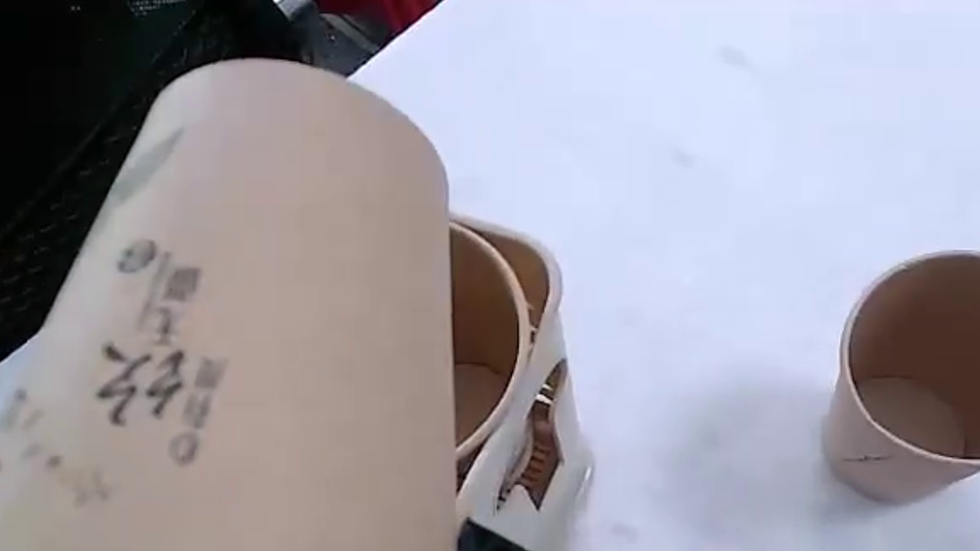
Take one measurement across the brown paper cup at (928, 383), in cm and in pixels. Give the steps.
Physical size ≈ 8.1 cm
Endpoints: (928, 255), (928, 492)
Size in the image = 492 − 255 = 237 px
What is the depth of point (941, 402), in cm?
30.2
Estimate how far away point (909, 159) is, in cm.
33.1
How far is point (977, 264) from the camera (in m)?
0.234
